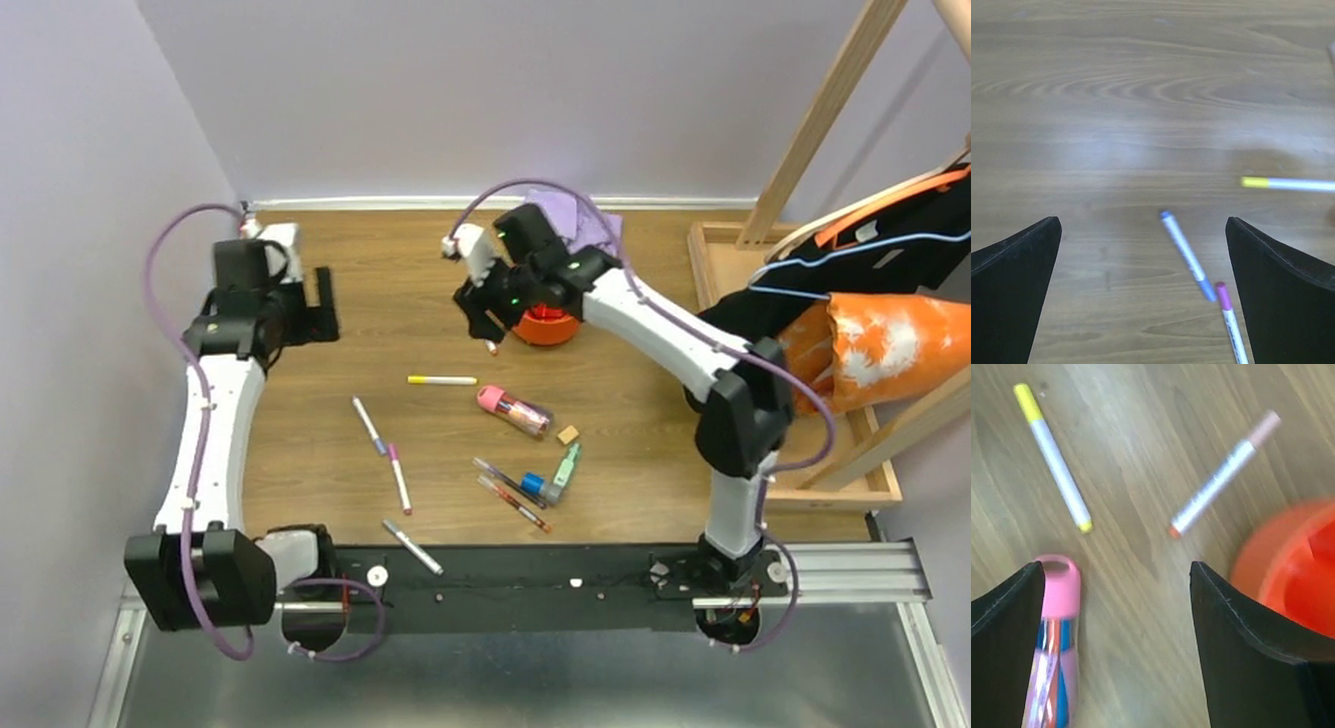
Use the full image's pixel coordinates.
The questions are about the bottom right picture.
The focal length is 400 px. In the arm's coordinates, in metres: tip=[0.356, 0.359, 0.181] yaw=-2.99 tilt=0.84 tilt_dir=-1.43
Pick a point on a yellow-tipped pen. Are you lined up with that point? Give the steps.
Yellow-tipped pen: pixel (1052, 456)
Where the gripper would land if lowered straight down: (1120, 536)
Error right in the image ≈ -0.052 m
Error up in the image ≈ 0.064 m
Image right, in the arm's axes = (cos(yaw), sin(yaw)) = (cos(-2.99), sin(-2.99)) = (-0.989, -0.151)
Image up, in the arm's axes = (-sin(yaw), cos(yaw)) = (0.151, -0.989)
Move = error right × image right + error up × image up = -0.052 × (-0.989, -0.151) + 0.064 × (0.151, -0.989) = (0.061, -0.055) m
New position = tip + move = (0.356, 0.359) + (0.061, -0.055) = (0.417, 0.304) m
Length of the move = √(0.061² + (-0.055)²) = 0.082 m
Lined up (within 0.02 m)? 0.082 ≥ 0.02, so no
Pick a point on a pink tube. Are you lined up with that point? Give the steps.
Pink tube: pixel (1052, 657)
Where the gripper would land if lowered straight down: (1120, 536)
Error right in the image ≈ -0.049 m
Error up in the image ≈ -0.083 m
Image right, in the arm's axes = (cos(yaw), sin(yaw)) = (cos(-2.99), sin(-2.99)) = (-0.989, -0.151)
Image up, in the arm's axes = (-sin(yaw), cos(yaw)) = (0.151, -0.989)
Move = error right × image right + error up × image up = -0.049 × (-0.989, -0.151) + (-0.083) × (0.151, -0.989) = (0.036, 0.089) m
New position = tip + move = (0.356, 0.359) + (0.036, 0.089) = (0.392, 0.448) m
Length of the move = √(0.036² + 0.089²) = 0.096 m
Lined up (within 0.02 m)? 0.096 ≥ 0.02, so no
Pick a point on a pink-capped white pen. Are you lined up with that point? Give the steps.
Pink-capped white pen: pixel (1225, 474)
Where the gripper would land if lowered straight down: (1120, 536)
Error right in the image ≈ 0.080 m
Error up in the image ≈ 0.048 m
Image right, in the arm's axes = (cos(yaw), sin(yaw)) = (cos(-2.99), sin(-2.99)) = (-0.989, -0.151)
Image up, in the arm's axes = (-sin(yaw), cos(yaw)) = (0.151, -0.989)
Move = error right × image right + error up × image up = 0.080 × (-0.989, -0.151) + 0.048 × (0.151, -0.989) = (-0.072, -0.060) m
New position = tip + move = (0.356, 0.359) + (-0.072, -0.060) = (0.284, 0.299) m
Length of the move = √((-0.072)² + (-0.060)²) = 0.094 m
Lined up (within 0.02 m)? 0.094 ≥ 0.02, so no
